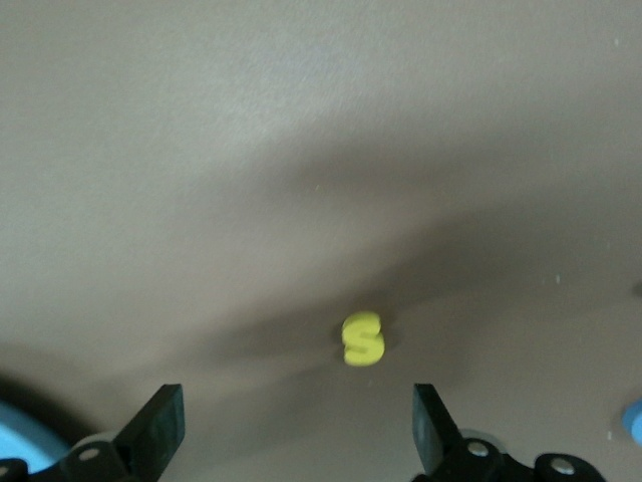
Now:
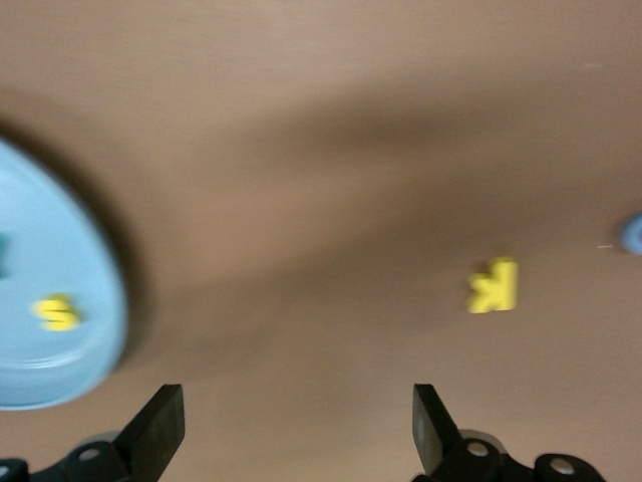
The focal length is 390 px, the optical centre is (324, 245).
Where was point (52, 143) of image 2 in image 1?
[37, 386]
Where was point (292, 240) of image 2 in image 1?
[280, 455]
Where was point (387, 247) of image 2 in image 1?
[378, 454]
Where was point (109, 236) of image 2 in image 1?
hidden
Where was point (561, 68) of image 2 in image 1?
[524, 285]
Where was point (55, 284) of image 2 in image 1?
out of view
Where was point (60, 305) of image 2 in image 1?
out of view
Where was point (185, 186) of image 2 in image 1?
hidden
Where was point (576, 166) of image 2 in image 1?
[558, 366]
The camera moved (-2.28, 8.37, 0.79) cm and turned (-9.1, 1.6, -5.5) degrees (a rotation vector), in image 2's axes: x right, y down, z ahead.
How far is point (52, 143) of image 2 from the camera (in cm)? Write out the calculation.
In image 1: (37, 386)
Lens distortion: small
Without the rotation = (37, 386) rotated by (9.1, -1.6, 5.5) degrees = (22, 294)
Parallax in y = 294 − 143 = 151 px
Pixels from centre = 294 − 245 = 49 px
Depth = (focal length × move down − pixels from centre × move ahead) ÷ parallax = (390 × 8.37 − 49 × 0.79) ÷ 151 = (3264.3 − 38.71) ÷ 151 = 3225.59 ÷ 151 = 21.4 cm
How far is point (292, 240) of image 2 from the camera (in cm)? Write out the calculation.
In image 1: (280, 455)
Lens distortion: small
Without the rotation = (280, 455) rotated by (9.1, -1.6, 5.5) degrees = (256, 376)
Parallax in y = 376 − 240 = 136 px
Pixels from centre = 376 − 245 = 131 px
Depth = (focal length × move down − pixels from centre × move ahead) ÷ parallax = (390 × 8.37 − 131 × 0.79) ÷ 136 = (3264.3 − 103.49) ÷ 136 = 3160.81 ÷ 136 = 23.2 cm
